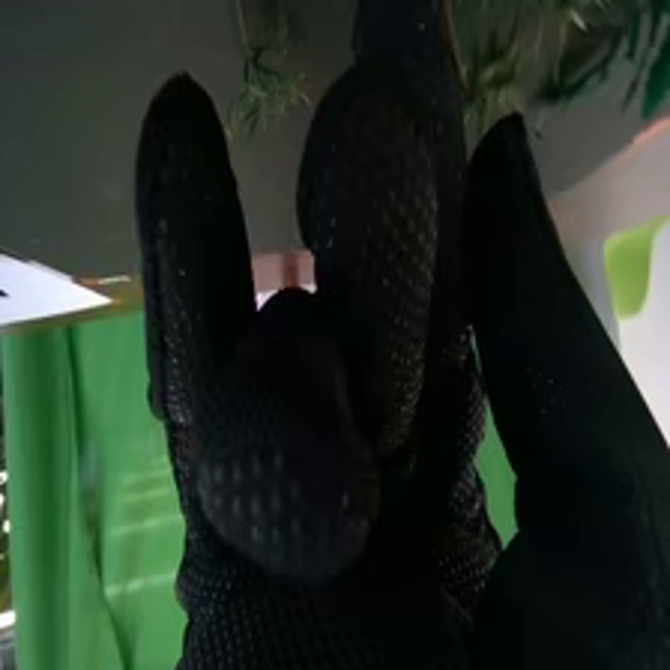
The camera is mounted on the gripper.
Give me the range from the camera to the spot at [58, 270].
Maybe 0.237 m.
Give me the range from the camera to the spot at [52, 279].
Maybe 0.251 m.
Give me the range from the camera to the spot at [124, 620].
Maybe 1.188 m.
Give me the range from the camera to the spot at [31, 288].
Maybe 0.258 m.
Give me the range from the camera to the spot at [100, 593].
Maybe 1.164 m.
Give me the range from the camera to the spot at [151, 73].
Maybe 0.123 m.
